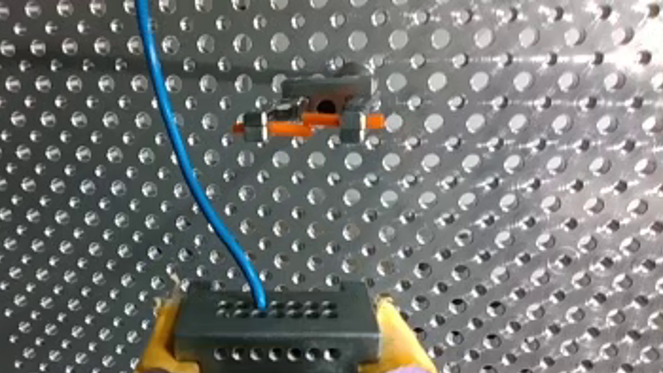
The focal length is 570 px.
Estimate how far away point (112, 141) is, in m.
0.334
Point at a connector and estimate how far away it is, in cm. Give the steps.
Pixel: (277, 320)
Edge pixels: (173, 329), (378, 332)
Size in the image = √((378 − 173)² + (332 − 329)²) = 205 px
Real size ≈ 4.4 cm
Distance = focal length × real size ÷ size in the image = 570 × 4.4 ÷ 205 = 12.2 cm
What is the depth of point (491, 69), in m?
0.278
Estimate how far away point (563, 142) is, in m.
0.283
